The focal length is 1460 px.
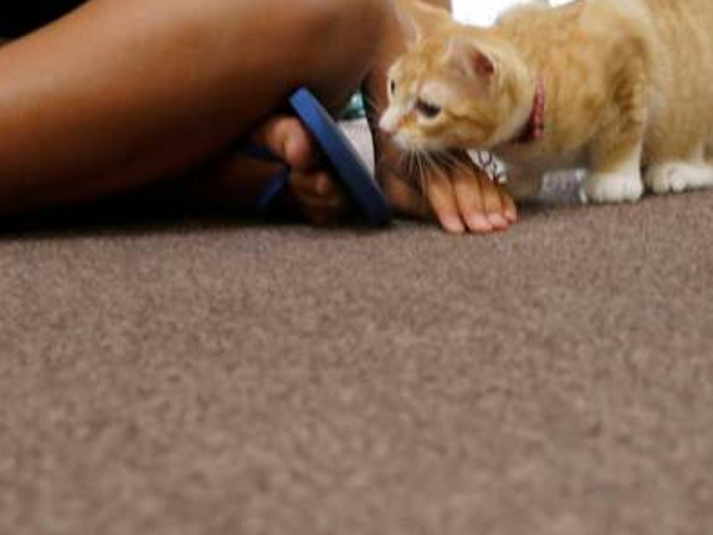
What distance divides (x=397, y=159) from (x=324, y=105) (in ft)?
0.46

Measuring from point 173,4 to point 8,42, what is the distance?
24 centimetres

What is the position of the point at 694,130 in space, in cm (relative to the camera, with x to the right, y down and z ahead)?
(35, -14, 148)

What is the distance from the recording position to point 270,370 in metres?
0.72

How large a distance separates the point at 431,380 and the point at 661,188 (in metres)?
0.82

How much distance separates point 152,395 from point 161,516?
16cm

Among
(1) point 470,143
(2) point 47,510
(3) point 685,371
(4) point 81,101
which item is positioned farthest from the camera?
(1) point 470,143

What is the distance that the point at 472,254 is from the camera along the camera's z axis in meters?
1.05

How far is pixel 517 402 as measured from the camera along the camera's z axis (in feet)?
2.10

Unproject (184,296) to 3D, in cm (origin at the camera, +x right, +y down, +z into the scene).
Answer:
(-10, 2, 91)

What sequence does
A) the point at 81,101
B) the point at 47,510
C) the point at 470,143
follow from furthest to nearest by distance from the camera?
the point at 470,143 > the point at 81,101 > the point at 47,510

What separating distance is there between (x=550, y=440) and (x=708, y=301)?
284mm

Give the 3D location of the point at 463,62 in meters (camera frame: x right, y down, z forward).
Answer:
(0.10, -0.19, 1.32)

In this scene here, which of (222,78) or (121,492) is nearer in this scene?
(121,492)

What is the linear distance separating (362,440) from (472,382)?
0.10 meters

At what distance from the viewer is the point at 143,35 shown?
108cm

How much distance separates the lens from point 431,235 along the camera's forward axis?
1.16 m

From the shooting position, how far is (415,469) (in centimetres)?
56

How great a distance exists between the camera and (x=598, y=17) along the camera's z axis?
1.43m

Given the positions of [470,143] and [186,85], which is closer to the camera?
[186,85]

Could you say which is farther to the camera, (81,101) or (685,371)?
(81,101)

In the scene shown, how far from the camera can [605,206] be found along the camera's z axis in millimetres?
1360

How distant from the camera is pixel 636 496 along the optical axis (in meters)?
0.51
